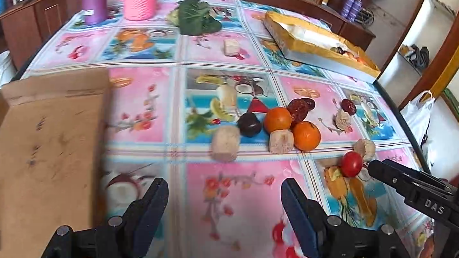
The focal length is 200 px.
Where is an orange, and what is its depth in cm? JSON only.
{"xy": [307, 134], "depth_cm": 20.7}
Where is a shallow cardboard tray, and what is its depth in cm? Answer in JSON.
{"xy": [296, 50], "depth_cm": 33.4}
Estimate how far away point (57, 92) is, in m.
0.189
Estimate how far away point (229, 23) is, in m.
0.420
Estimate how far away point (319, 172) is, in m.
0.208
